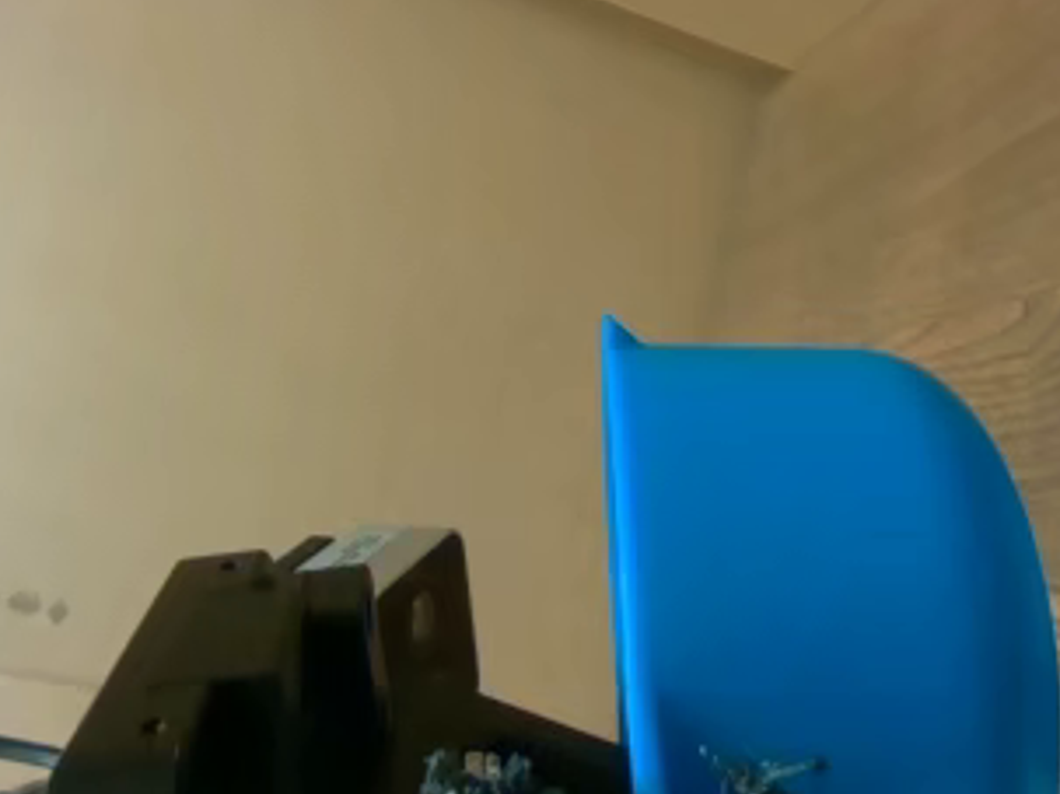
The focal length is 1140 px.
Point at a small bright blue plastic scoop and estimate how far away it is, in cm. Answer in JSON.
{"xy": [865, 631], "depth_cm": 11.1}
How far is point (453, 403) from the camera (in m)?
0.839
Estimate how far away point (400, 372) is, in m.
0.828
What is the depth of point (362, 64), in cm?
83.0
